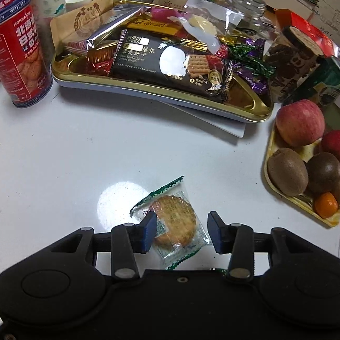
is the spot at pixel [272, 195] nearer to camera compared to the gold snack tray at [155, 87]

nope

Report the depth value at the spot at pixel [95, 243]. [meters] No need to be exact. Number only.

0.09

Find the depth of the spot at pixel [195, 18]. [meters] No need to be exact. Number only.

0.20

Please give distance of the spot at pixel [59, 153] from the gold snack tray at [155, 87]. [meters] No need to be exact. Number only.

0.13

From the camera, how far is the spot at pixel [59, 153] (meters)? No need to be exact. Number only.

0.20

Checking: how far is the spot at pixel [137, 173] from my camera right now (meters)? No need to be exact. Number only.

0.21

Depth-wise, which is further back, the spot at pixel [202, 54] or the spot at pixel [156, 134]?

spot at pixel [156, 134]

